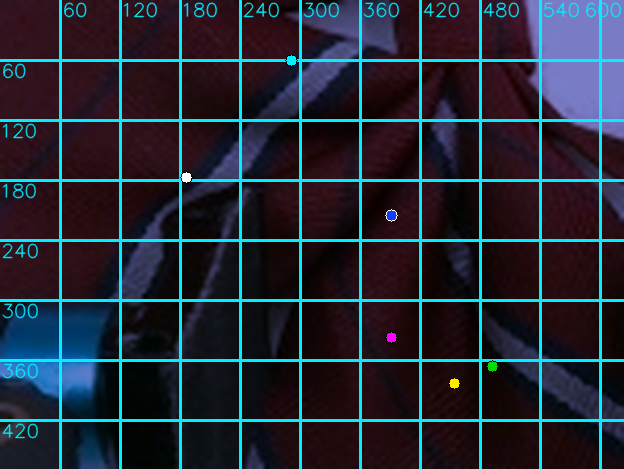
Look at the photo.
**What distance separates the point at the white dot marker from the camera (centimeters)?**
11.2

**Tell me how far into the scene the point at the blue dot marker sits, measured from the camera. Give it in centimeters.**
10.5

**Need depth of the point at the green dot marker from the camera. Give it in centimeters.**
10.1

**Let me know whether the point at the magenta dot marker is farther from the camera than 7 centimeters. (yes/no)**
Yes

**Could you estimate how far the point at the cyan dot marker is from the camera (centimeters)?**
10.6

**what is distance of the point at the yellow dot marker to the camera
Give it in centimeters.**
10.3

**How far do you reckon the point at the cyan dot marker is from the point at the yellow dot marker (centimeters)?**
4.2

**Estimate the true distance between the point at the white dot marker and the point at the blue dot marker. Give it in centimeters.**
2.6

